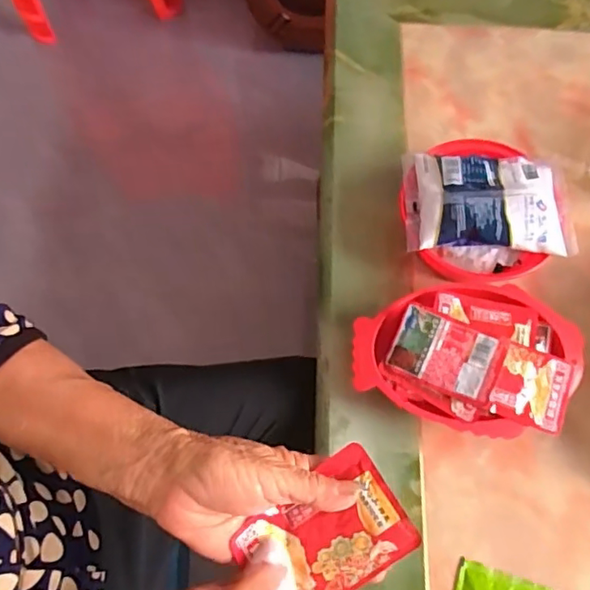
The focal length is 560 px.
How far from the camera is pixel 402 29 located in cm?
76.5

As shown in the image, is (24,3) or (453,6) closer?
(453,6)

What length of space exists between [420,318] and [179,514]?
30.2 cm

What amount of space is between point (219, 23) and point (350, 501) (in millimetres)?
1414

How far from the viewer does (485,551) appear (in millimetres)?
512

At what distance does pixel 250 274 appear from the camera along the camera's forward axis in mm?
1260

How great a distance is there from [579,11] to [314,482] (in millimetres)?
769

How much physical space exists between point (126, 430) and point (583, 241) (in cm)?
54.2

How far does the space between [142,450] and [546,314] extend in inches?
16.39

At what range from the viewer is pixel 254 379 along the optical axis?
0.594 meters

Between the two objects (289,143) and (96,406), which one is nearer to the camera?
(96,406)

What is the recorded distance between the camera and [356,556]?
0.331m

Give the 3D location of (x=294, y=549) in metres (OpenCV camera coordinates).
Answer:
(0.000, 0.154, 0.337)

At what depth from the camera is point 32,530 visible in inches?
13.96

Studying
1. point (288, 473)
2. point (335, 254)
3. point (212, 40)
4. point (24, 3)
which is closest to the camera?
point (288, 473)

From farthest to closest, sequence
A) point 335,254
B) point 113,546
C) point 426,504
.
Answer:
point 335,254, point 426,504, point 113,546

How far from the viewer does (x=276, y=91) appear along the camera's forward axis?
1457 mm

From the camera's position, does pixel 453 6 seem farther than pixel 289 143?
No

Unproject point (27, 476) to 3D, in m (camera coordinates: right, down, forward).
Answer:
(-0.185, 0.126, 0.388)

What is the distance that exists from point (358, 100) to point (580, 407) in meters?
0.440

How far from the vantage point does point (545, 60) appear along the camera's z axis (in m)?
0.741

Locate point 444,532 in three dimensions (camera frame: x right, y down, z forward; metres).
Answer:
(0.138, 0.220, 0.518)

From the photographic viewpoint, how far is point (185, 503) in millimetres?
313
